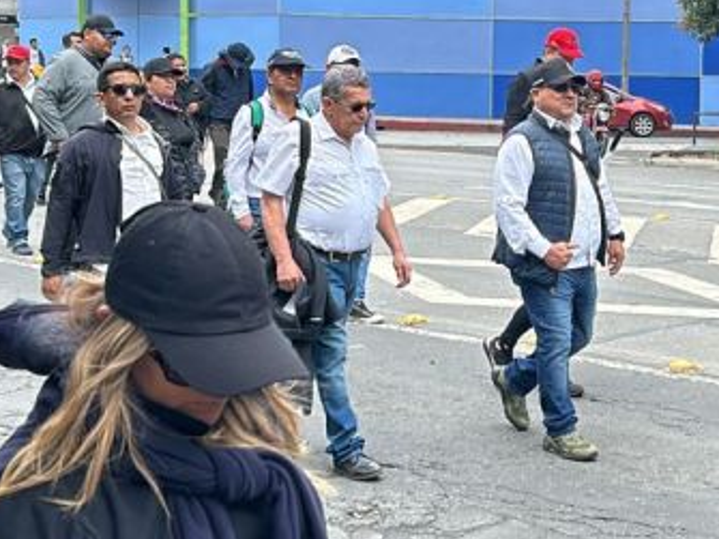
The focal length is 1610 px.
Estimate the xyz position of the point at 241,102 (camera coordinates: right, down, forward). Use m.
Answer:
(-1.22, -1.75, 16.89)

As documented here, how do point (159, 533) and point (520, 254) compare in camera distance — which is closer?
point (159, 533)

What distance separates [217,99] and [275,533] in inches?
589

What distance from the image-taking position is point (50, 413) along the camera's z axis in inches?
92.0

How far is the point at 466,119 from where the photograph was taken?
1703 inches

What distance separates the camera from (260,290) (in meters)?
2.32

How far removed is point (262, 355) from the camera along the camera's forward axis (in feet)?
7.38

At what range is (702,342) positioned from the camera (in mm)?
10378

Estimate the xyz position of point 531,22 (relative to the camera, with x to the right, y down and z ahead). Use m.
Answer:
(4.63, -6.66, 42.88)

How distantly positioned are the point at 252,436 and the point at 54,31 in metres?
47.1

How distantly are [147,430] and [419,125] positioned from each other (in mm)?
40244

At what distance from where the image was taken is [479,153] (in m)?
32.6

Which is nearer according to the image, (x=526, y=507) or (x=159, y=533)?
(x=159, y=533)

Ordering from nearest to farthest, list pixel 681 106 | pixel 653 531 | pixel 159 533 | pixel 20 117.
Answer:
pixel 159 533
pixel 653 531
pixel 20 117
pixel 681 106

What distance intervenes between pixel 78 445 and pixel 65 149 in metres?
5.69

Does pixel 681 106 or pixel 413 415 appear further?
pixel 681 106

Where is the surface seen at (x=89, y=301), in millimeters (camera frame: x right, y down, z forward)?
(-391, 45, 2395)

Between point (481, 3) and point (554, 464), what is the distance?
3640 cm

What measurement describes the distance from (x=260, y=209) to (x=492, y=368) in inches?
68.9

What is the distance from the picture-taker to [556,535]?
20.8ft

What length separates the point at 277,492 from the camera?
2342 mm

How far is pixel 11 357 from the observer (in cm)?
250

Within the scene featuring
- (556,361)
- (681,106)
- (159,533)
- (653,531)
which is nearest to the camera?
(159,533)
